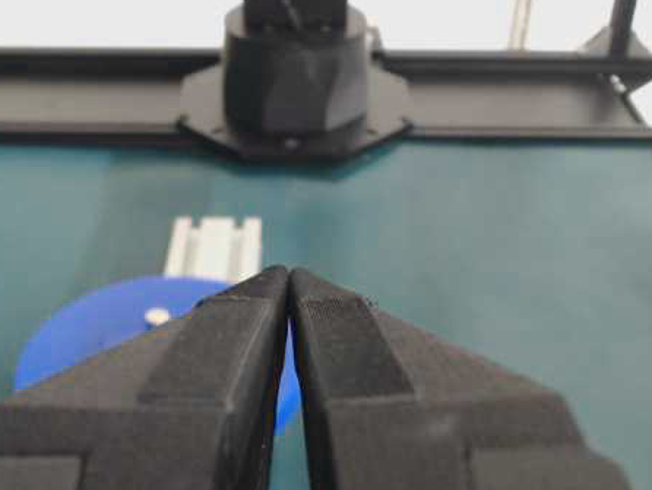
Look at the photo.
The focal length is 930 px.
the spot at (408,43) distance from the spot at (591,259) (cm) = 54
the spot at (145,127) distance from the spot at (206,19) (cm) = 38
the spot at (186,294) distance from the spot at (391,236) (cm) = 20
